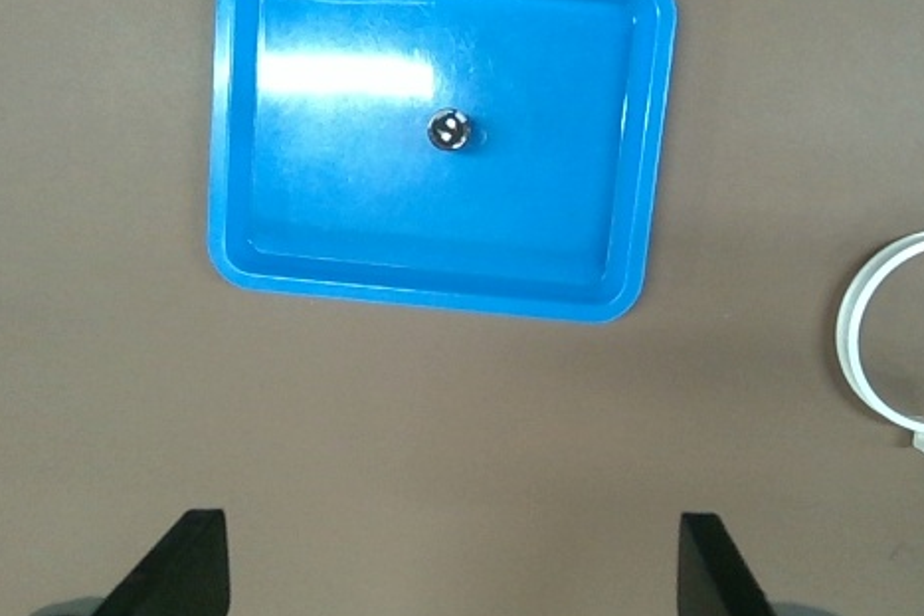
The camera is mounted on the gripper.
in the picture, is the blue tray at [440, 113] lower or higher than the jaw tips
higher
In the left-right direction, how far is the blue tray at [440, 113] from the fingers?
left: 3.4 cm
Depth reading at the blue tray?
54.8 cm
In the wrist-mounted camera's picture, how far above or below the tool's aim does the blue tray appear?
up: 13.6 cm
